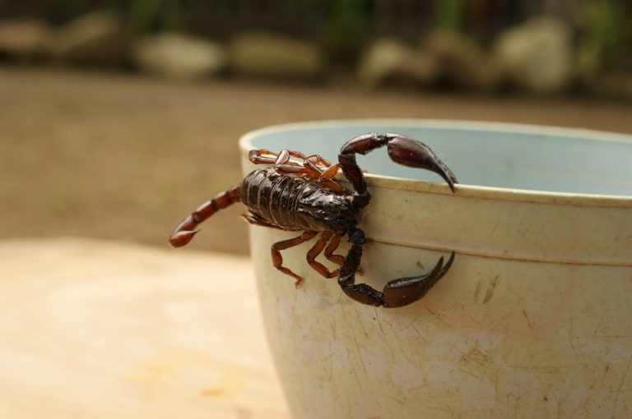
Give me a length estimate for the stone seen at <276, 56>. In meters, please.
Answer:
Best guess, 0.260 meters.
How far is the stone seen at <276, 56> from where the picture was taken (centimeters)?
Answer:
The depth is 298.2 centimeters.
